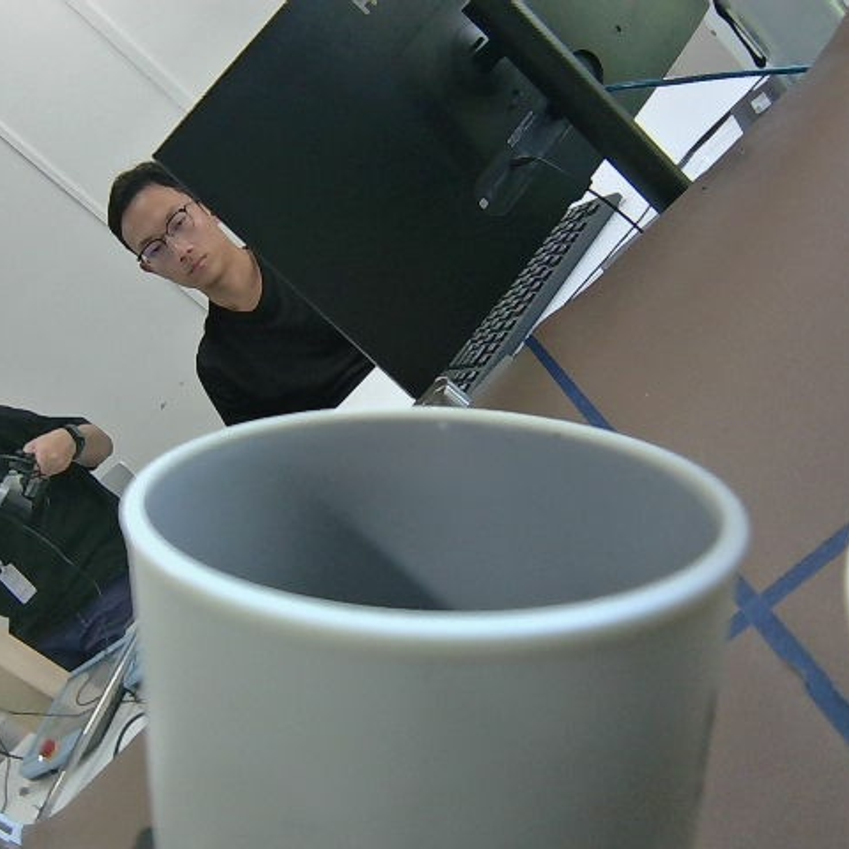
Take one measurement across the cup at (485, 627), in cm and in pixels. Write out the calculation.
True span ~ 8.6 cm
Opposite edges: (140, 627), (727, 627)
Span in the image = 727 - 140 = 587 px
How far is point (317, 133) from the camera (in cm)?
70.0
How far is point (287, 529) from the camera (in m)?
0.15
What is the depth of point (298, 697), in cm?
9.3
